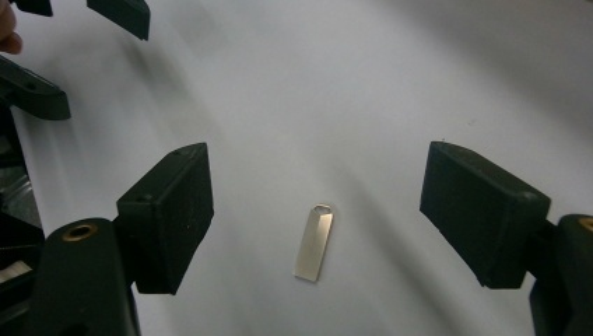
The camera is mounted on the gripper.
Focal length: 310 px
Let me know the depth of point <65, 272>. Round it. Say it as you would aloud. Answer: Six centimetres.
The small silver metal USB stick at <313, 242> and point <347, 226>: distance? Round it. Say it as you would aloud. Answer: Two centimetres.
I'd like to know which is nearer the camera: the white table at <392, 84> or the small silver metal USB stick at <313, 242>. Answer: The small silver metal USB stick.
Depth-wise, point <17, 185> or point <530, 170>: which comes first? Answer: Point <530, 170>.
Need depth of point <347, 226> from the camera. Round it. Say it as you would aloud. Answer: Sixteen centimetres.
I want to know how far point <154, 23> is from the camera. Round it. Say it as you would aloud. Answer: Twenty-six centimetres.
